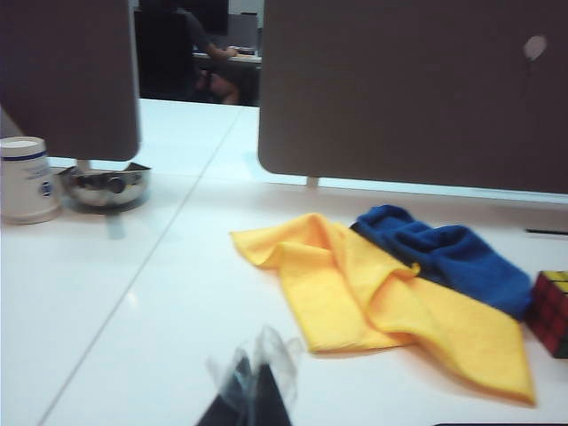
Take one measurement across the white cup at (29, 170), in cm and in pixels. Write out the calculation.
Physical size ≈ 11.3 cm
Edge pixels: (29, 136), (31, 224)
Apparent size = sqrt((31 - 29)^2 + (224 - 136)^2) = 88 px
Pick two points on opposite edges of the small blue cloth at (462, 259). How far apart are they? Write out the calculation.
Physical size ≈ 21.7 cm
Edge pixels: (361, 215), (531, 290)
Apparent size = sqrt((531 - 361)^2 + (290 - 215)^2) = 186 px
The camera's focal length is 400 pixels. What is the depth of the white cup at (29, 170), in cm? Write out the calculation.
Distance = focal length * physical size / apparent size = 400 * 11.3 / 88 = 51.4 cm
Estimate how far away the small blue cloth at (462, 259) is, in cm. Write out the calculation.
Distance = focal length * physical size / apparent size = 400 * 21.7 / 186 = 46.7 cm
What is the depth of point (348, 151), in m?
0.680
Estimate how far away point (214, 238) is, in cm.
51.8
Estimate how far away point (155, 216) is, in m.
0.566
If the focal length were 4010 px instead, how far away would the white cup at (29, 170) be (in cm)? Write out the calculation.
Distance = focal length * physical size / apparent size = 4010 * 11.3 / 88 = 514.9 cm
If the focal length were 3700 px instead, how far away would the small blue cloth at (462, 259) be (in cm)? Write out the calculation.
Distance = focal length * physical size / apparent size = 3700 * 21.7 / 186 = 431.7 cm
